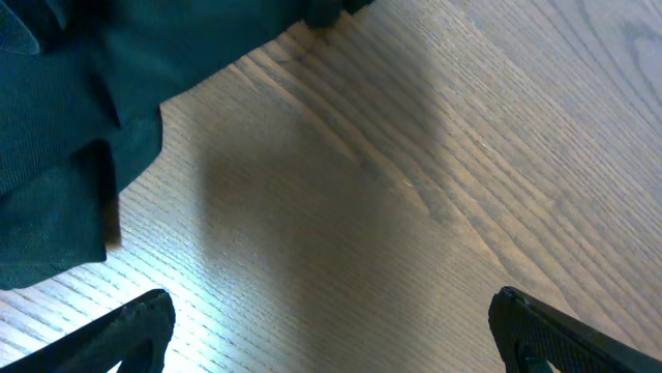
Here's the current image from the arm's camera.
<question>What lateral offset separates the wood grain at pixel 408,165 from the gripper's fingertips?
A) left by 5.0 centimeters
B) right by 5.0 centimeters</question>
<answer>B) right by 5.0 centimeters</answer>
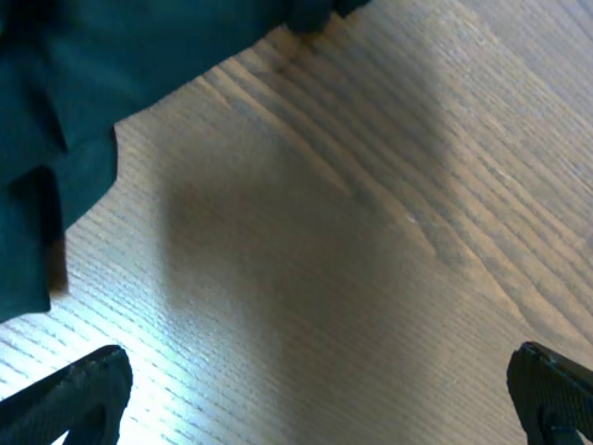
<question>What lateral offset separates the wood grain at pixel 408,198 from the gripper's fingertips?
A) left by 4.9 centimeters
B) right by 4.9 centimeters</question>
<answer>B) right by 4.9 centimeters</answer>
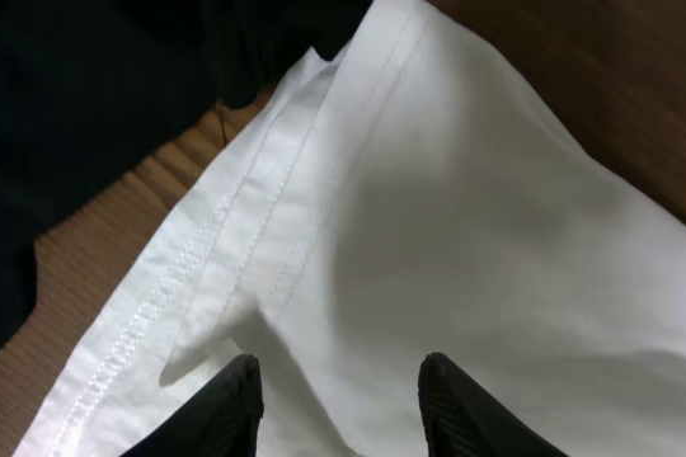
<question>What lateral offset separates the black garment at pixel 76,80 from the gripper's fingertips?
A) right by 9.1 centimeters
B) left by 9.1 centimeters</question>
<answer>B) left by 9.1 centimeters</answer>
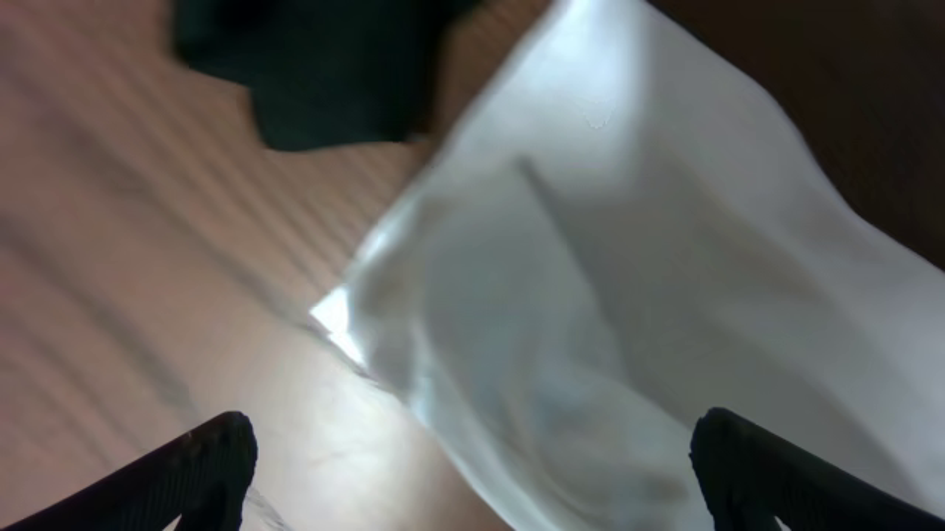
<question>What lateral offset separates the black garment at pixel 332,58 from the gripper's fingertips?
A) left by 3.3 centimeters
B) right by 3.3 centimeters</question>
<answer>A) left by 3.3 centimeters</answer>
